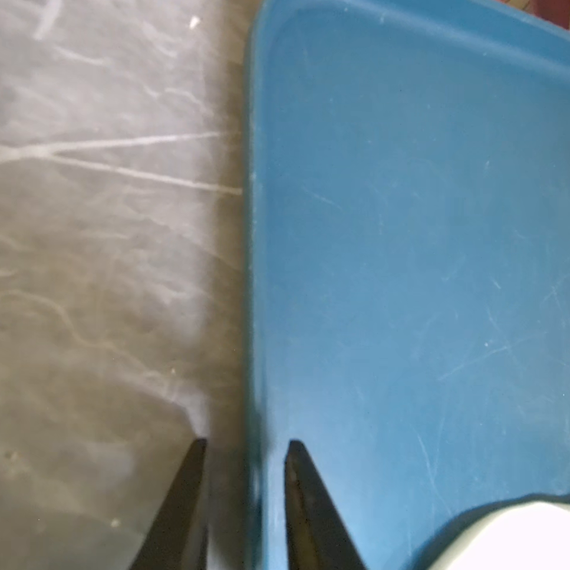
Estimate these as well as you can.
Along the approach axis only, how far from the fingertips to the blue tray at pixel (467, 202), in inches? 2.7 in.
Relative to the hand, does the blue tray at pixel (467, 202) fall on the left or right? Right.
